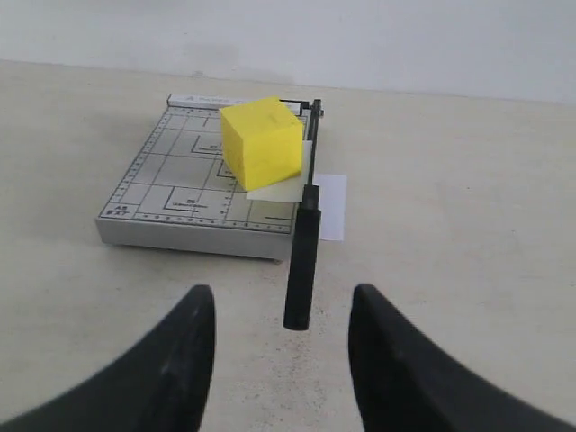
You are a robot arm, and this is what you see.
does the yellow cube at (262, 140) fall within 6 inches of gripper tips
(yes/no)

no

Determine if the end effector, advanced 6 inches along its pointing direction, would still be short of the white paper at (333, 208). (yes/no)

yes

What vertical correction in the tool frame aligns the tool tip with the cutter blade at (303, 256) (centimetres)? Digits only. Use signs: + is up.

-8.3

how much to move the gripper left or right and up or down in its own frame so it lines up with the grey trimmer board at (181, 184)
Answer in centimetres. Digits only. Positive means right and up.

-9.9, -6.8

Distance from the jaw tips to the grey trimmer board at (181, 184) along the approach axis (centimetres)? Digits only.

30.9

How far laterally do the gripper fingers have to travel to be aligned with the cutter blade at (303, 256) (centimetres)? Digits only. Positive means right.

+1.5

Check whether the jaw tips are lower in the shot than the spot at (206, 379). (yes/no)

no

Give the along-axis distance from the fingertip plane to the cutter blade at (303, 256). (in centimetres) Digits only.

18.8

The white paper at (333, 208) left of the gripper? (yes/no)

no

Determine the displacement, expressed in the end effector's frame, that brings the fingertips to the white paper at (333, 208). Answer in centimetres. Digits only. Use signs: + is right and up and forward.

+5.3, -10.2, +33.1

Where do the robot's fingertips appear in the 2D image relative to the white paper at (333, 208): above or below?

below

